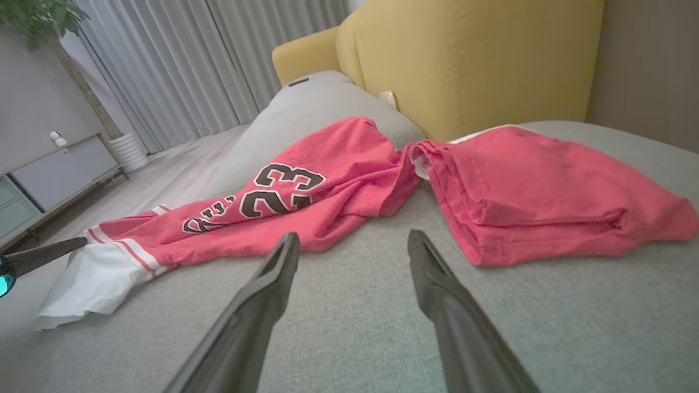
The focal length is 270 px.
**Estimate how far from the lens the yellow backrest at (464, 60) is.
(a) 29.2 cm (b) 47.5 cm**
b

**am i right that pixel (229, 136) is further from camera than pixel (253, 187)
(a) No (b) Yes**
b

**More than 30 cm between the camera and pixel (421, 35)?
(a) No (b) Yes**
b

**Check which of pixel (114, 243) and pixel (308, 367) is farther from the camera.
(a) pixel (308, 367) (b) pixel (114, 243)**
b

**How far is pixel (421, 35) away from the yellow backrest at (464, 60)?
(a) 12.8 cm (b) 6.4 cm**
a

